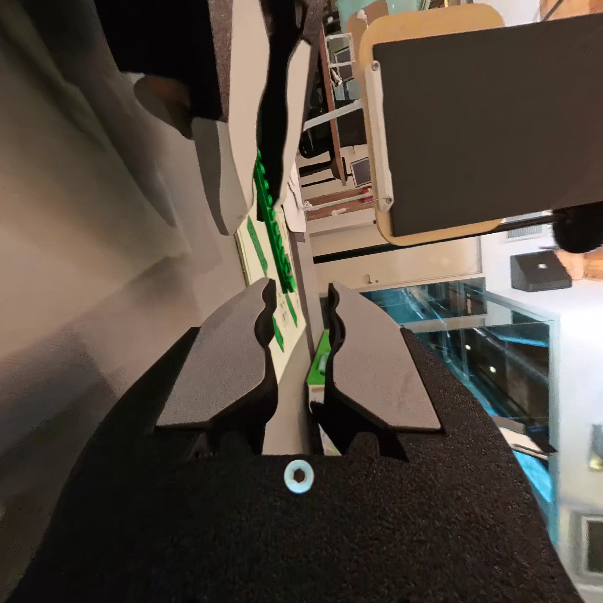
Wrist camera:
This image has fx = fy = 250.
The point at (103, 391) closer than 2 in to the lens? no
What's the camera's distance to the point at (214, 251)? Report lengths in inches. 7.8
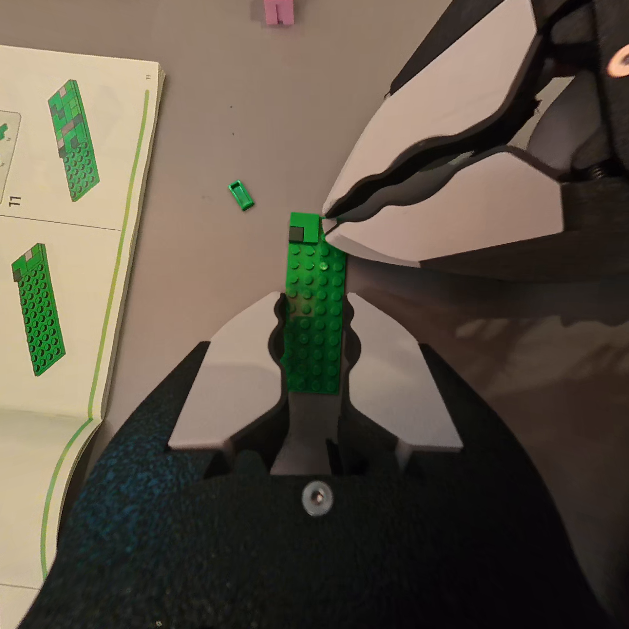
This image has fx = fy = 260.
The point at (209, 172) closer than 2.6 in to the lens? no
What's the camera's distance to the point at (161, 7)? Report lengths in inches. 6.1
